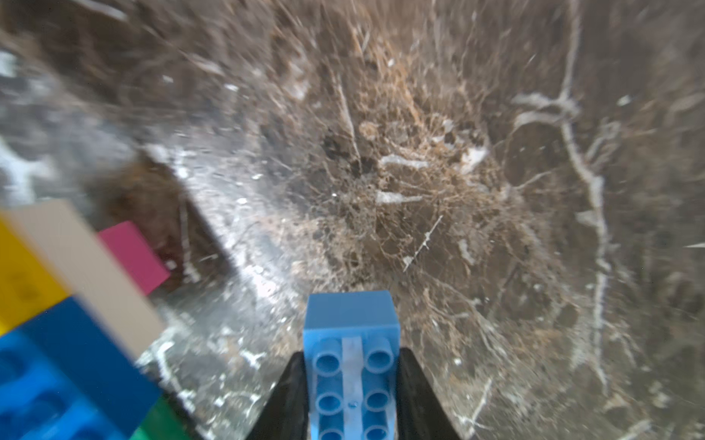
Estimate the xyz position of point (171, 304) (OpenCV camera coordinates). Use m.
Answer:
(-0.096, 0.041, 0.135)

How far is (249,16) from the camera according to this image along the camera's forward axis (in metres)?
0.10

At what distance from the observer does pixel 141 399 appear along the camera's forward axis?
95 millimetres

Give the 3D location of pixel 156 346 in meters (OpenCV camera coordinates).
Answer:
(-0.109, 0.065, 0.141)

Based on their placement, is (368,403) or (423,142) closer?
(368,403)

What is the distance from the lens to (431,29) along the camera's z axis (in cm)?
11.1

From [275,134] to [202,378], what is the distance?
0.14m

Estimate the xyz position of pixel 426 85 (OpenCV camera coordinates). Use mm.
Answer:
(34, -57, 117)

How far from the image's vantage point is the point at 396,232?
5.28 inches

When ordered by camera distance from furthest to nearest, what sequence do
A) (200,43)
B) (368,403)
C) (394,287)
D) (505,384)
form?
(505,384), (394,287), (200,43), (368,403)

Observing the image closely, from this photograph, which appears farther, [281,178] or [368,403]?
[281,178]

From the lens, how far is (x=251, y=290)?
0.14 meters

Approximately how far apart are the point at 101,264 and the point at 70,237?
1.4 centimetres

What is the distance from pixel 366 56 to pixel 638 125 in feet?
0.46

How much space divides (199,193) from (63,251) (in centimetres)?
4.9

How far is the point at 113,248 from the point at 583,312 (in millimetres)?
255

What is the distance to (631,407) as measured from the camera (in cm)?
18.2

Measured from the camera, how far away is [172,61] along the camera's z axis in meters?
0.11

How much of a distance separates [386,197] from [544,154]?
0.269 ft

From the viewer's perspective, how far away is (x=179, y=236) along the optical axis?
0.414ft

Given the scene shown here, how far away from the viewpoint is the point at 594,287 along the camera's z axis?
15.3 cm

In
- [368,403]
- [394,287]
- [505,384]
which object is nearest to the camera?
[368,403]

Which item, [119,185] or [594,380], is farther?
[594,380]
